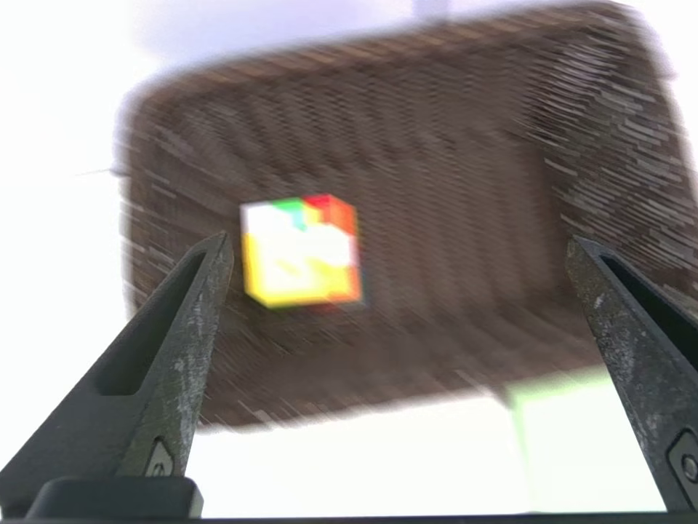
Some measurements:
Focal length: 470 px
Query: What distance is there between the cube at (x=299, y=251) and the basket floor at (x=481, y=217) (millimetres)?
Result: The distance is about 141 millimeters.
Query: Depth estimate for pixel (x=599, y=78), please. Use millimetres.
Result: Maybe 267 millimeters.
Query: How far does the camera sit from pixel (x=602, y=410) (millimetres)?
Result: I'd say 301 millimeters.
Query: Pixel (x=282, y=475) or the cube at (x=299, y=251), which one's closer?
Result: The cube at (x=299, y=251) is nearer the lens.
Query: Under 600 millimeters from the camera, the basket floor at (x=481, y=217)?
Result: yes
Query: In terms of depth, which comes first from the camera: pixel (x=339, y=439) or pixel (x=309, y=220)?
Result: Pixel (x=309, y=220), I think.
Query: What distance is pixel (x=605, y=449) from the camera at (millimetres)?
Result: Pixel (x=605, y=449) sits about 296 millimeters away.
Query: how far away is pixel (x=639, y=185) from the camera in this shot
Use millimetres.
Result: Maybe 252 millimeters.
